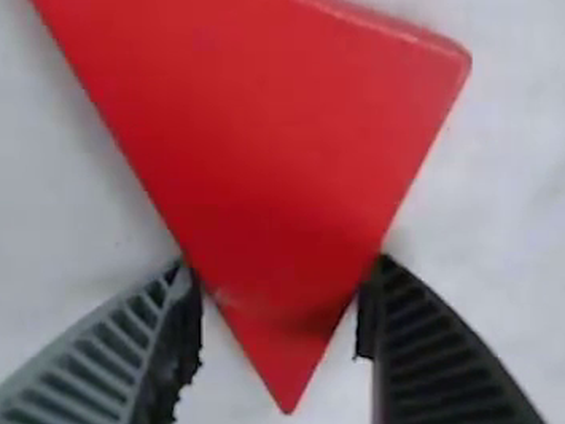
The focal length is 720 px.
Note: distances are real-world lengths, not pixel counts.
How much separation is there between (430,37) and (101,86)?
0.048 metres

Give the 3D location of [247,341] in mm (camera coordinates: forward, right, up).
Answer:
(132, -6, -23)

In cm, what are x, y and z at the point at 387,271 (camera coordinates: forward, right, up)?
(12.1, 1.7, -1.0)

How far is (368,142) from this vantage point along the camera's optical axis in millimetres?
110

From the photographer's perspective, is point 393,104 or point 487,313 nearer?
point 393,104

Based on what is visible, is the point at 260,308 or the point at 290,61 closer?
the point at 290,61

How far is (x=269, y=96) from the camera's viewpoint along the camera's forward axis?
4.14 inches

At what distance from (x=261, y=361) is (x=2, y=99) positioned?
2.57 inches

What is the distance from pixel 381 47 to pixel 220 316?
2.33 inches

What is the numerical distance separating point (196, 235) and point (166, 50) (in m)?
0.033

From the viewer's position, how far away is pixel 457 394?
96 millimetres

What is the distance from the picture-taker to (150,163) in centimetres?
11.2

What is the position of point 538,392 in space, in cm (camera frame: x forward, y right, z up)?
(14.7, 5.0, -3.5)

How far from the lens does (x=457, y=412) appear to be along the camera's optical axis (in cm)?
9.3

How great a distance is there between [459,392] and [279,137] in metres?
0.043

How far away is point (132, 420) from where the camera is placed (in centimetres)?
9.3

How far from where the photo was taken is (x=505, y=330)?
0.453 feet

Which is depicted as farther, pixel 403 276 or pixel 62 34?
pixel 403 276

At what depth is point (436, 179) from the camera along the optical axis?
120mm

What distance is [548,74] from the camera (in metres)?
0.111

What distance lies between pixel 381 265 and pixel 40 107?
6.1 centimetres
